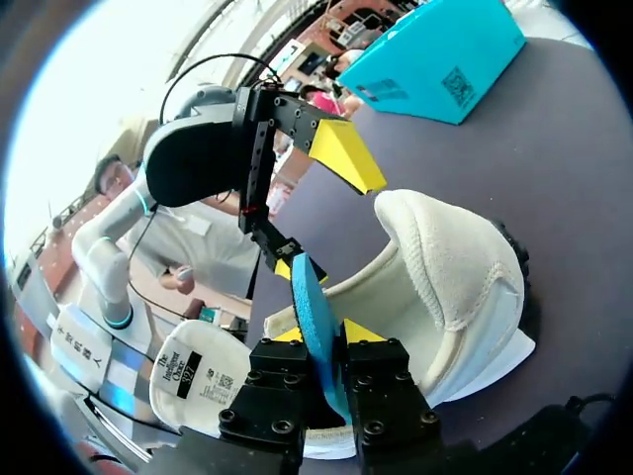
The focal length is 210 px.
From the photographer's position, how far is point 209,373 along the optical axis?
101mm

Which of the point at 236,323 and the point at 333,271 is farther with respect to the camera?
the point at 236,323

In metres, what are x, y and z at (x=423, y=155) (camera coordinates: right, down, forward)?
(0.127, -0.119, 0.245)

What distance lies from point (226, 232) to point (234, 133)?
788mm

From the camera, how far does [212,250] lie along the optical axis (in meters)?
0.778

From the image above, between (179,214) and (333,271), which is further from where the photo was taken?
(179,214)

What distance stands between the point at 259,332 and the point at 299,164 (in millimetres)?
2303

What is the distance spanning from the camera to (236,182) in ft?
0.535

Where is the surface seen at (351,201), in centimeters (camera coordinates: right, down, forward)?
(3.8, -7.4, 35.9)

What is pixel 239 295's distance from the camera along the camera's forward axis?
0.866m

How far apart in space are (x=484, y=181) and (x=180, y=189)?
0.262 meters

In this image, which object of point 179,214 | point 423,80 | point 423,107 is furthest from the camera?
point 179,214

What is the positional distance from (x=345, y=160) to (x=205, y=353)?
14.0cm

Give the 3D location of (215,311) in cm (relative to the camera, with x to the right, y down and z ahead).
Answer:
(-114.5, 67.3, 177.3)

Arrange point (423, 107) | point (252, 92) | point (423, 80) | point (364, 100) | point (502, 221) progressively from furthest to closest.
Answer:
point (364, 100) > point (423, 107) > point (423, 80) > point (502, 221) > point (252, 92)

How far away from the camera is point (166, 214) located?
2.184ft

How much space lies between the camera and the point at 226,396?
10.3 cm

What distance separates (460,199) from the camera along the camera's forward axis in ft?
0.560

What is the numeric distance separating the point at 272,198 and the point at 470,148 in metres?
2.448

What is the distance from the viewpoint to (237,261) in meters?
0.829

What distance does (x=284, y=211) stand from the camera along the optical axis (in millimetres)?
786

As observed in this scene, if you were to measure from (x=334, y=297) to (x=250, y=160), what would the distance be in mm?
119

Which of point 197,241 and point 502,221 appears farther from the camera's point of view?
point 197,241
